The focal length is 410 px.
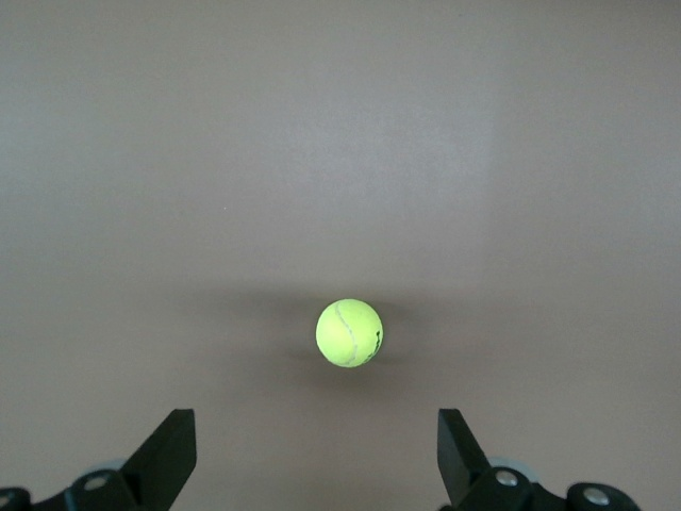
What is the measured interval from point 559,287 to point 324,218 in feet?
0.85

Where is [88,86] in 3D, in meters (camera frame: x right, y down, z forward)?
(-0.263, -0.179, 0.421)

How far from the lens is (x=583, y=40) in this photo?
404mm

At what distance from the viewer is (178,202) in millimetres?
434

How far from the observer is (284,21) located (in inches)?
16.12

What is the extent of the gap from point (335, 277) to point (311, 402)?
14.7cm

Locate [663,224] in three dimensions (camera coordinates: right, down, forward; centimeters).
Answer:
(33.0, -3.7, 42.2)

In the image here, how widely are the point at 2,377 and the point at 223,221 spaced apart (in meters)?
0.31

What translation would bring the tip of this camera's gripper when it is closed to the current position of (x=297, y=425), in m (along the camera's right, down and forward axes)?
(-0.043, 0.126, 0.304)

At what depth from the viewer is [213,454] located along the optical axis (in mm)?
465

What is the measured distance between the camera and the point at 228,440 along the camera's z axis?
46.4 centimetres

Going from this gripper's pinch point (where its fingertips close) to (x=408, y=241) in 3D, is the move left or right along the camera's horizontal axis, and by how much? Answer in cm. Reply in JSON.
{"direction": "right", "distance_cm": 7.8}

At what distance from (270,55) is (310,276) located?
0.750 ft

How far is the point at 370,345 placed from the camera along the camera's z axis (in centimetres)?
39.7

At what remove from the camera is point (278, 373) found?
1.502 feet

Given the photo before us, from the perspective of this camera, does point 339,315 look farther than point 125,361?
No

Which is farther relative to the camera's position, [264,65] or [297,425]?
[297,425]

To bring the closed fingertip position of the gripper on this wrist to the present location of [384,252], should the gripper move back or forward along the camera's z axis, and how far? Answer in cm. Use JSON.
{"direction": "forward", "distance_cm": 27.5}

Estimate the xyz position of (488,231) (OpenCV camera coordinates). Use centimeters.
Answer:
(15.2, -3.0, 43.1)

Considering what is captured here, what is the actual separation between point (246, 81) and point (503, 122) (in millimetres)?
265

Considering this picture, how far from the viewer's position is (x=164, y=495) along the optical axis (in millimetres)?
125

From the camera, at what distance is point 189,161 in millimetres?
429

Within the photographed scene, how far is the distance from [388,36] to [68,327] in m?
0.46

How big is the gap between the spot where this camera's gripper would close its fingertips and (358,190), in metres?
0.30
